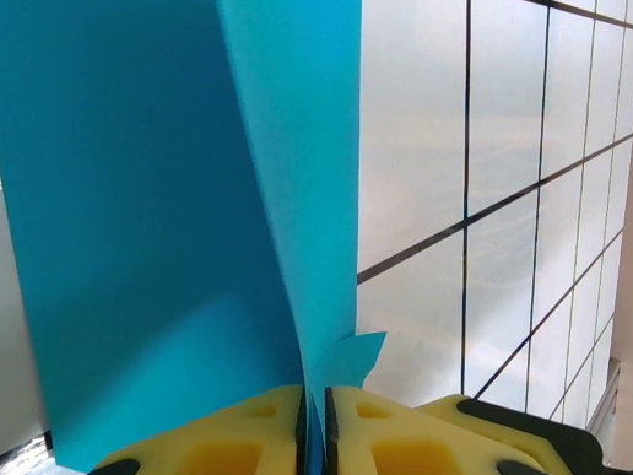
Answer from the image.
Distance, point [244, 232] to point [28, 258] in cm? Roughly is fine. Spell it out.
Five centimetres.
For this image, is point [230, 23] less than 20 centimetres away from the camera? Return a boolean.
True
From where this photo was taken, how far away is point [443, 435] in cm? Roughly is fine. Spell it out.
Seven centimetres.
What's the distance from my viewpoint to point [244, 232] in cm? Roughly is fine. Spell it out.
Twelve centimetres.
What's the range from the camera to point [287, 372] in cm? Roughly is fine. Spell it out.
Fourteen centimetres.
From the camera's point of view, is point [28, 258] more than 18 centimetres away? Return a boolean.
False
